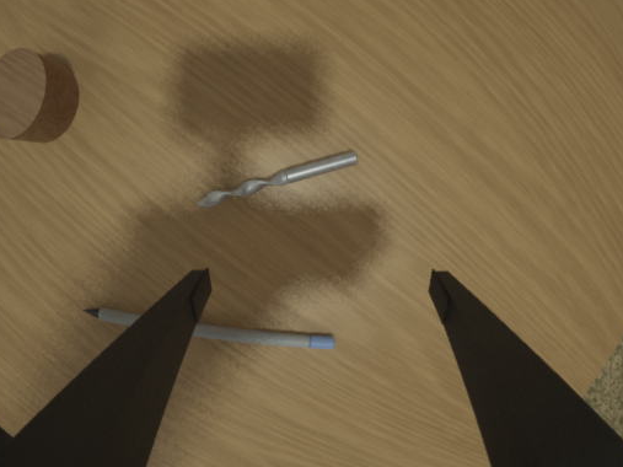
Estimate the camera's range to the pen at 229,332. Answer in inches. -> 7.2
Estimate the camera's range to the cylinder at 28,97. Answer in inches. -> 4.9
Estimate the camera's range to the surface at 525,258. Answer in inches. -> 8.0
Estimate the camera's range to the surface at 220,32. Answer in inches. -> 6.4
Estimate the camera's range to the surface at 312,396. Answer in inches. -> 7.9
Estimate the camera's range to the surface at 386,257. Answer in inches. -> 7.6
